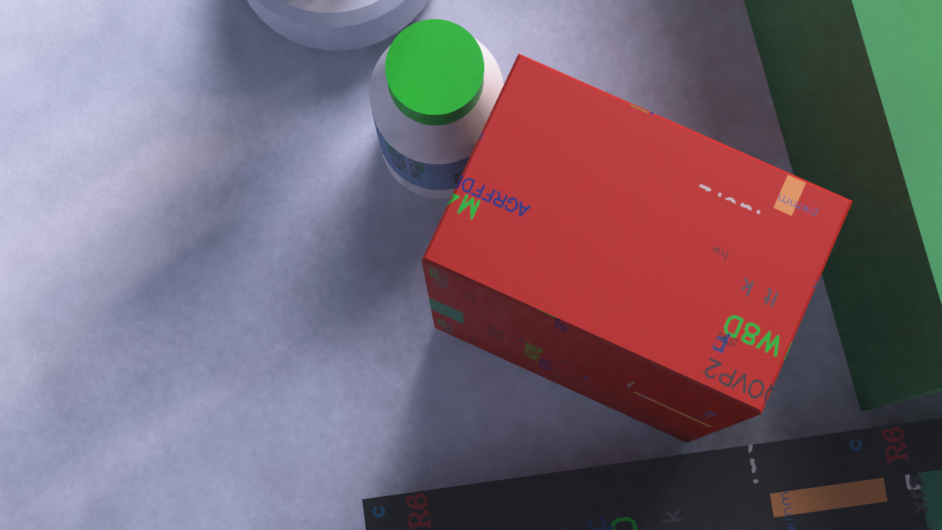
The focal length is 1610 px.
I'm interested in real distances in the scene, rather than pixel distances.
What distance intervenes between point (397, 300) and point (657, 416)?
10.5 centimetres

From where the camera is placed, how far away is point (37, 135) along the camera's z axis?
580mm

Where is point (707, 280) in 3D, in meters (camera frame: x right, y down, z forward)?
(0.062, 0.004, 0.422)

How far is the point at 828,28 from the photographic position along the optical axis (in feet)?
1.615

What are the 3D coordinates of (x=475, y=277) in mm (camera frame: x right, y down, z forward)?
(1, 3, 422)

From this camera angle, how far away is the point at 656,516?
53.7cm

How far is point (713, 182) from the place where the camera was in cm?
42.6

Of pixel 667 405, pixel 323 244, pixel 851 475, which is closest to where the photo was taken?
pixel 667 405

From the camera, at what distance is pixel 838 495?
538 mm

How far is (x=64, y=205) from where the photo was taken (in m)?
0.576

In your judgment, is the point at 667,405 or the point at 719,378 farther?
the point at 667,405

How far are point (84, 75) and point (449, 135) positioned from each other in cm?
15.8

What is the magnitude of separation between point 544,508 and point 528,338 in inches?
3.18

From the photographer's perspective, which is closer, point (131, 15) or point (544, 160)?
point (544, 160)

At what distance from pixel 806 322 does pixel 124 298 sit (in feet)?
0.791

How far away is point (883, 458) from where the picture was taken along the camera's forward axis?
0.540m

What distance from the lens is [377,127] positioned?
1.719 ft
